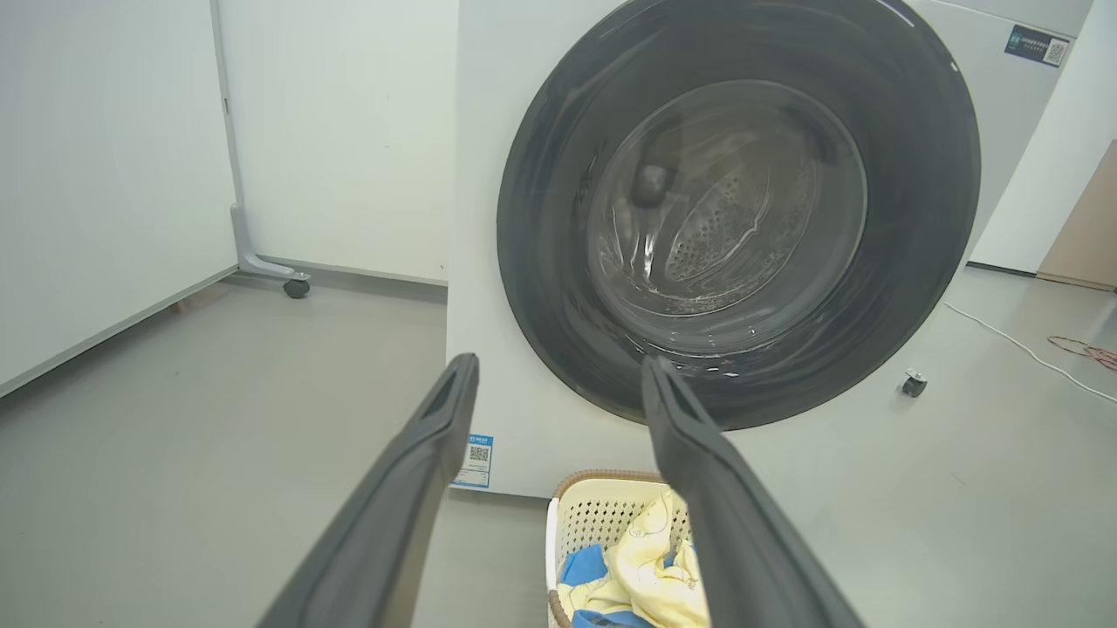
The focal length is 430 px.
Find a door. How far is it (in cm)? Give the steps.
Location: (917, 262)
Opposite edges: (496, 215), (975, 215)
Size in pixels = 975 - 496 = 479 px
Actual size: about 47.7 cm
Distance from the camera = focal length * actual size / size in pixels = 430 * 47.7 / 479 = 42.8 cm
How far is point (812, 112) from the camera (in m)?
0.416
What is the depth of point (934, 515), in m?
0.774
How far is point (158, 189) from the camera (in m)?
0.872
